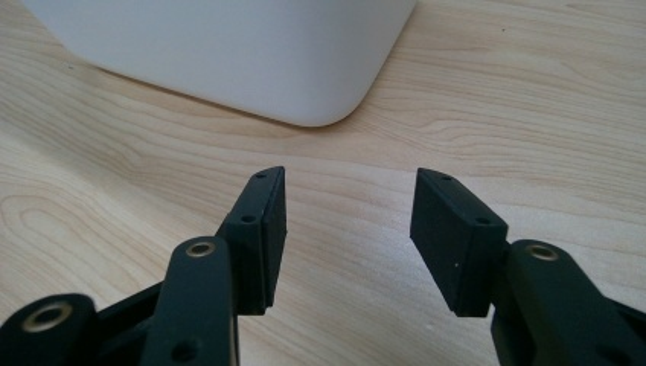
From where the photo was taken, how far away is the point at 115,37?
7.68 inches

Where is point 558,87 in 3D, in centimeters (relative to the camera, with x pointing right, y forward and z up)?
(14.2, 19.8, 5.7)

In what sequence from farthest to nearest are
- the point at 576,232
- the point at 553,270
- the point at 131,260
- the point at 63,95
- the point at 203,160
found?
the point at 63,95 → the point at 203,160 → the point at 131,260 → the point at 576,232 → the point at 553,270

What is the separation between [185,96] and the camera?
9.21 inches

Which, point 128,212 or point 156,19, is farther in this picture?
point 128,212

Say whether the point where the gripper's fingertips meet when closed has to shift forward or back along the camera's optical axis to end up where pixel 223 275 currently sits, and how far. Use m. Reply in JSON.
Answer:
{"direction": "back", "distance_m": 0.050}

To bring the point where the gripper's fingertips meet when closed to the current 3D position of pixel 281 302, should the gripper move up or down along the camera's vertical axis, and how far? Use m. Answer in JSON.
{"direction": "down", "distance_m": 0.049}

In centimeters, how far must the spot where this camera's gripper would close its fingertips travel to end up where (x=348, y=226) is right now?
5.9

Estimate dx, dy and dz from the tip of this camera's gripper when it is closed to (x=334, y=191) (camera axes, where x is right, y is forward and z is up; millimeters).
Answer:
(-2, 68, 2)

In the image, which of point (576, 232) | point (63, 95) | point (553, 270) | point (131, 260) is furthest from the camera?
point (63, 95)

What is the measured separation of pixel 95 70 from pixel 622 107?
36.3 centimetres

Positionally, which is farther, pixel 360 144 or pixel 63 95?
pixel 63 95

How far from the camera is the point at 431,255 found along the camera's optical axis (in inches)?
3.65

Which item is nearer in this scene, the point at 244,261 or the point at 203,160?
the point at 244,261

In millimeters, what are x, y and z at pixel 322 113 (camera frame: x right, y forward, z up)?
(0, 184, 38)

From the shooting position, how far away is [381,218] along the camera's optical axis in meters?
0.169

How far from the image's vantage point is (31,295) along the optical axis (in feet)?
0.564

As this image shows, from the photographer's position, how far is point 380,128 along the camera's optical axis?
198 millimetres

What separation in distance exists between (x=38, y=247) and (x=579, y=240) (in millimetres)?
282

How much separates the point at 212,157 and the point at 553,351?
18.9 centimetres

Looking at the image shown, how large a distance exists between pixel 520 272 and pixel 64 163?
10.22 inches

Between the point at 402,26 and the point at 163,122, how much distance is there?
0.567 feet

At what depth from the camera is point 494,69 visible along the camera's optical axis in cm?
21.1

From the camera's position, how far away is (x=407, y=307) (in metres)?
0.147

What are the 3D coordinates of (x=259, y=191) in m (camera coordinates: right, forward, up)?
(-0.017, 0.090, -0.002)

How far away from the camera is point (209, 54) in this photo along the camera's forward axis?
0.563 feet
